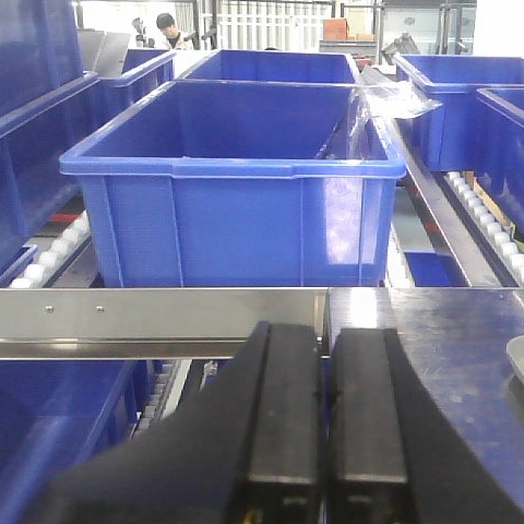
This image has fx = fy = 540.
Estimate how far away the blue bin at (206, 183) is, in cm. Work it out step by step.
True size ~ 33.1 cm
Edges: (81, 184), (395, 182)
Size in the image = sqrt((395 - 81)**2 + (184 - 182)**2) = 314 px
Distance = focal length * true size / size in the image = 540 * 33.1 / 314 = 56.9 cm
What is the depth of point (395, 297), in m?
0.531
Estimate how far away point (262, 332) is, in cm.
11.5
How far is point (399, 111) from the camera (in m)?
0.778
